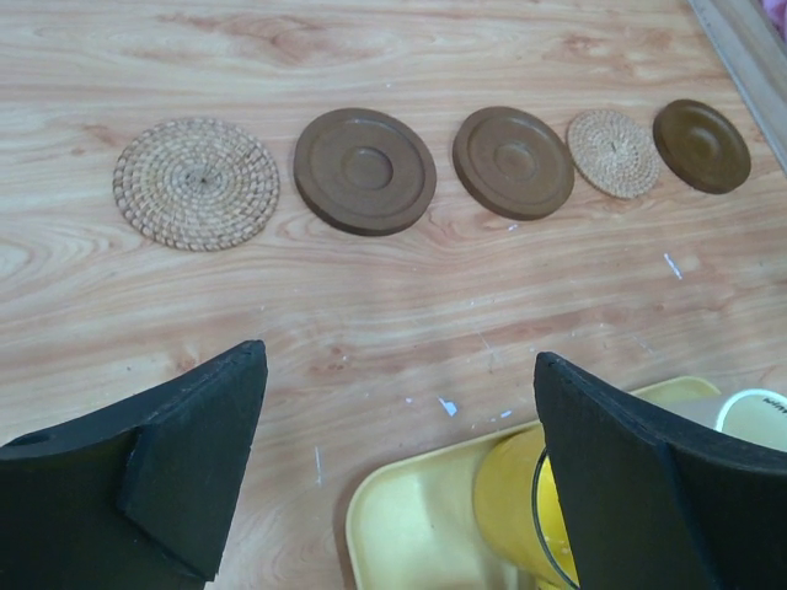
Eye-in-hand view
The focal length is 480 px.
- how far do I still have to push forward to be even with the dark brown coaster at (364, 169)
Use mm.
- Close to 229 mm.
- I need to line up with the dark brown coaster at (364, 169). How far sideways in mm?
- About 32 mm left, I think.
- Which way should I jog the tool to line it up with the tan woven coaster at (194, 184), left or right?
- Should be left.
- What depth does the camera see the tan woven coaster at (194, 184) at in mm?
- I'd say 330 mm.
